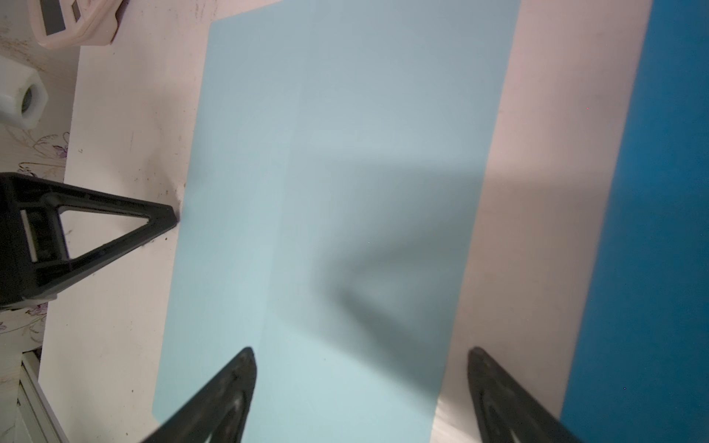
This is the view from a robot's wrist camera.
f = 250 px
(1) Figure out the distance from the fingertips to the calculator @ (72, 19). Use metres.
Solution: 0.426
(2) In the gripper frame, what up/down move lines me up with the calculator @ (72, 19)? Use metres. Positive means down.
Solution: -0.148
